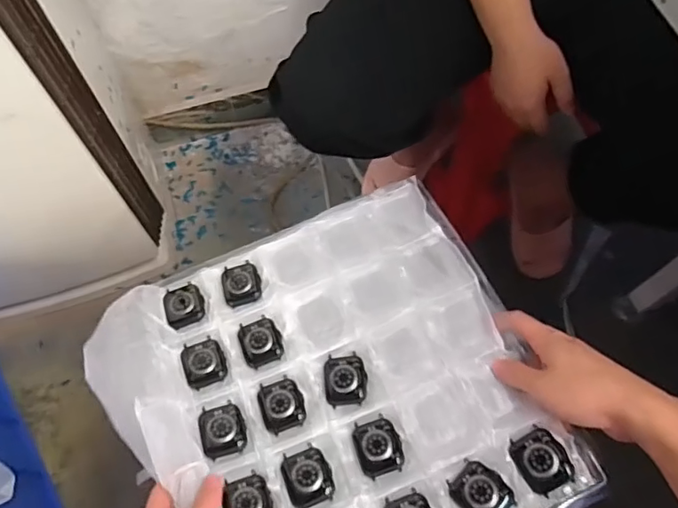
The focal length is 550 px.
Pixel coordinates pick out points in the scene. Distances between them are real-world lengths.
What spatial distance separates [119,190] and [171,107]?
331mm

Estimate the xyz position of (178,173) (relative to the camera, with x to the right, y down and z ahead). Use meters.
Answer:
(-0.338, -0.169, 1.150)

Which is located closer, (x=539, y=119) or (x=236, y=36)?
(x=539, y=119)

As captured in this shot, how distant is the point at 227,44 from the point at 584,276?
0.801 meters

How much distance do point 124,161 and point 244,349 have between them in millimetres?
497

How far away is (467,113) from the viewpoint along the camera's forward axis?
2.950ft

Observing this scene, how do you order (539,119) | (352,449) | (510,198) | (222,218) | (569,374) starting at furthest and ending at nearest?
(222,218) → (510,198) → (539,119) → (352,449) → (569,374)

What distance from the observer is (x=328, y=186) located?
114.0cm

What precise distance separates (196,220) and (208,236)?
4.4cm

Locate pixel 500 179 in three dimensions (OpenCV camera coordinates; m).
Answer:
(0.277, -0.127, 0.938)

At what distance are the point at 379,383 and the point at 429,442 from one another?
0.211 feet

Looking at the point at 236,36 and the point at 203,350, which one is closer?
the point at 203,350

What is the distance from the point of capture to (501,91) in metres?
0.674

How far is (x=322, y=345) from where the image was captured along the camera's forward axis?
504 mm

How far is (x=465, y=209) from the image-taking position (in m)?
0.966

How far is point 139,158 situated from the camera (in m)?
0.938

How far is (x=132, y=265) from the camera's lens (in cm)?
101.3

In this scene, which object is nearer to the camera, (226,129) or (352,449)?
(352,449)

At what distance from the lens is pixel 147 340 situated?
1.639 feet

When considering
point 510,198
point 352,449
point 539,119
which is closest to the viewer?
point 352,449

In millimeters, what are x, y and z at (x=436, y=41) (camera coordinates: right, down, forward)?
(125, -271, 697)

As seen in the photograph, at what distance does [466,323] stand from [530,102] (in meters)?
0.312

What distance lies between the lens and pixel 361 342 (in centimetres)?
50.1
